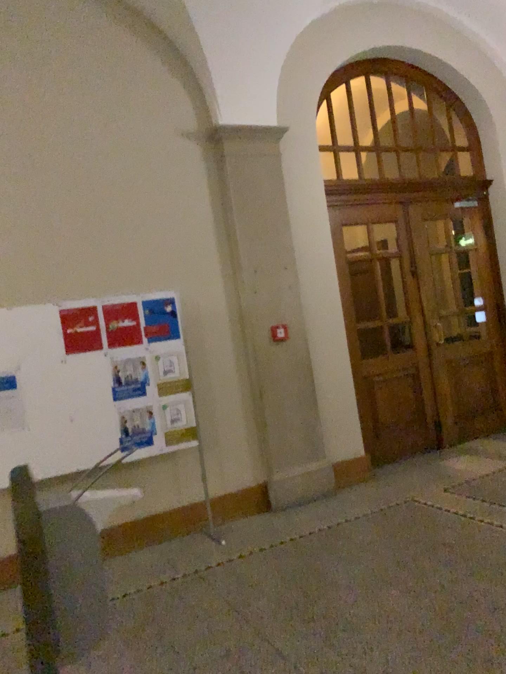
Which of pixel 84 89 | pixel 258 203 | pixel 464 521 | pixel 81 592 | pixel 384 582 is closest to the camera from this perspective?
pixel 81 592

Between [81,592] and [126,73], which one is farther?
[126,73]

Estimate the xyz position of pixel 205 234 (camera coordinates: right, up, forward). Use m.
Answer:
(-0.40, 0.82, 4.85)

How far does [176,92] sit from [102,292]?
6.13ft

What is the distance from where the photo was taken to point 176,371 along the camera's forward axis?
14.1 feet

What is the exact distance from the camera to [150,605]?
3.29 meters

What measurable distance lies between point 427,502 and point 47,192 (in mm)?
3739

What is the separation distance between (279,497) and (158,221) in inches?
99.7

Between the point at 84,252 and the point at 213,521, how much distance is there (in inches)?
93.7

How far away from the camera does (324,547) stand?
12.4ft

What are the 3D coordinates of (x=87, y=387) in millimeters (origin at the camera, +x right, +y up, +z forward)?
(-1184, -413, 4055)

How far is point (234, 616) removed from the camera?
3.02 meters

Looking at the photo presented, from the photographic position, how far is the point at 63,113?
14.4ft

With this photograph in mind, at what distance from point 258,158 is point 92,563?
4525 millimetres

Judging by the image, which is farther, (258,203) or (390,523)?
(258,203)

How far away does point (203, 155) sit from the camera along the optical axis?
16.0ft

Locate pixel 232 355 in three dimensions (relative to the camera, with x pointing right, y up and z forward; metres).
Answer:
(-0.17, -0.22, 4.84)

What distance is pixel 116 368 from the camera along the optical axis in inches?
163

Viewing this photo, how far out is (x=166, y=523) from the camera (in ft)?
14.5

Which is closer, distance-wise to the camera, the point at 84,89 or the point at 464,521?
the point at 464,521

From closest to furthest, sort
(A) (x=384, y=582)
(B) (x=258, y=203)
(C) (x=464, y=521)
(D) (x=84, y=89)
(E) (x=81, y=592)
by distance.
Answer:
(E) (x=81, y=592) → (A) (x=384, y=582) → (C) (x=464, y=521) → (D) (x=84, y=89) → (B) (x=258, y=203)

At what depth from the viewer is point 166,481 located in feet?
14.6

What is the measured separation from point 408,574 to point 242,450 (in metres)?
1.93
